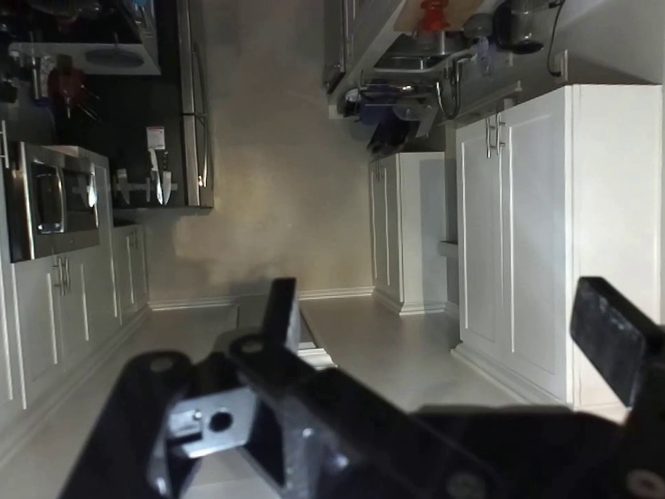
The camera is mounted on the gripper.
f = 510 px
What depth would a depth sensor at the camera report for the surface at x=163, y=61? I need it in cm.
318 cm

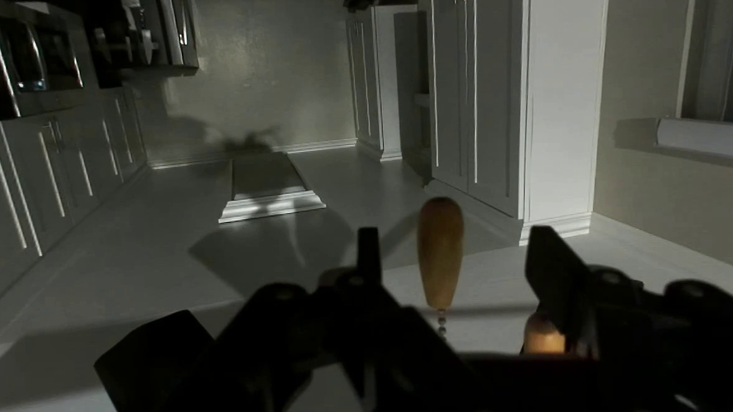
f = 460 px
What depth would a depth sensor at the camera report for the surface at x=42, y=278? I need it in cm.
164 cm

